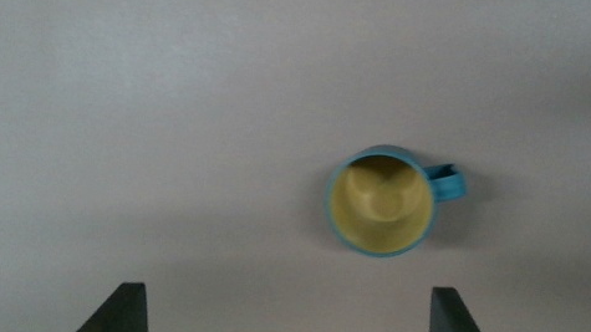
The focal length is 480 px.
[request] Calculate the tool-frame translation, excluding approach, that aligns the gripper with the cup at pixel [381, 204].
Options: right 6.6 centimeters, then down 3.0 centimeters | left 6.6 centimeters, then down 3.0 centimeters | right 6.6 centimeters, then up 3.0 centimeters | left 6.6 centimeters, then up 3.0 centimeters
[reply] right 6.6 centimeters, then down 3.0 centimeters
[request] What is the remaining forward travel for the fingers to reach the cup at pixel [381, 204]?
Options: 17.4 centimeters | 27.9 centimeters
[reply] 27.9 centimeters
